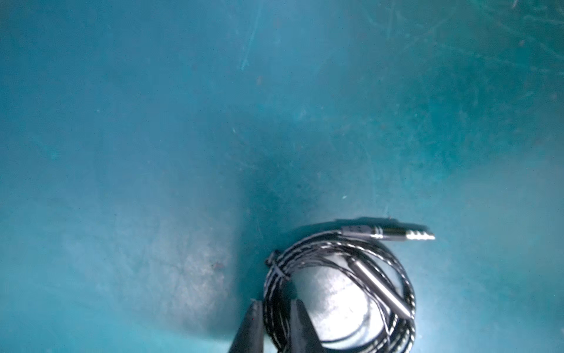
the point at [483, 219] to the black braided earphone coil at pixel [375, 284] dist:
58 mm
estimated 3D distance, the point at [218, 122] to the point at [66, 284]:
105 mm
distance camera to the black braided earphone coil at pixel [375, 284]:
87 mm
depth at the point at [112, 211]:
90 mm
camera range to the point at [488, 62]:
81 mm
